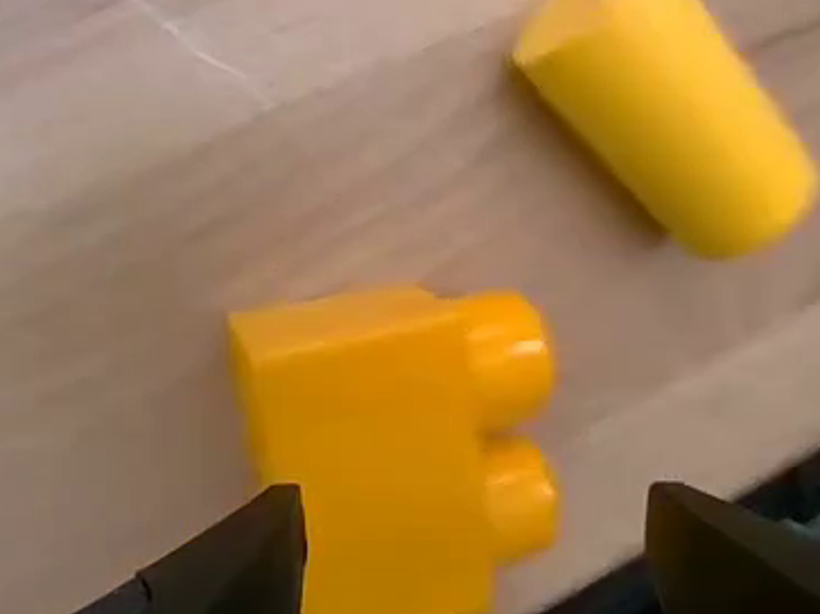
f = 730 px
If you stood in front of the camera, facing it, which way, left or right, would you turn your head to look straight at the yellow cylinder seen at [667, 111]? Left.
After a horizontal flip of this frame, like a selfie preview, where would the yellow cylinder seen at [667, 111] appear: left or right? Left.
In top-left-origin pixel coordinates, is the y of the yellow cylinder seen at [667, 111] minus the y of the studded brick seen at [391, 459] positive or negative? Negative.
